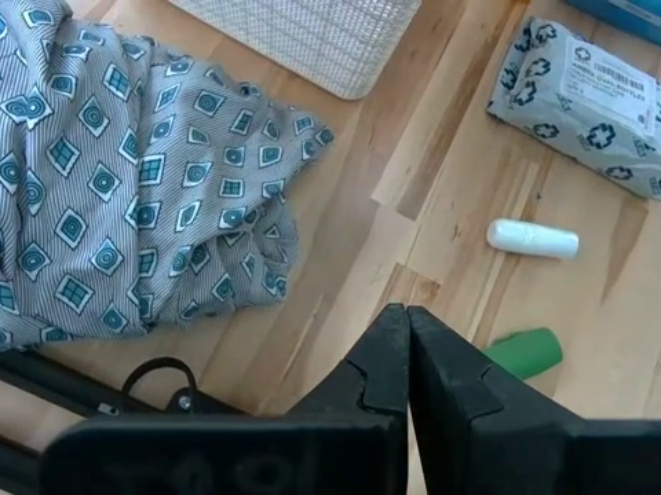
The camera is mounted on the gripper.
> What's the depth of pixel column 7, row 143 in this frame?
(A) 25.0cm (B) 16.8cm
(A)
> Tell me how far into the scene pixel column 186, row 382 sits, measured from the camera.
(A) 33.2cm (B) 117.1cm (C) 17.7cm (D) 62.4cm
(A)
> Report the depth value at pixel column 95, row 241.
(A) 5.6cm (B) 26.8cm (C) 58.5cm (D) 12.3cm
(B)
> What is the distance between the camera and pixel column 29, row 466?
(A) 29.9cm (B) 6.4cm (C) 17.9cm (D) 10.7cm
(A)
> Which one's further back, pixel column 376, row 160 or pixel column 51, row 57?
(A) pixel column 376, row 160 (B) pixel column 51, row 57
(A)
> distance camera pixel column 355, row 77
(A) 17.6cm (B) 35.4cm
(B)
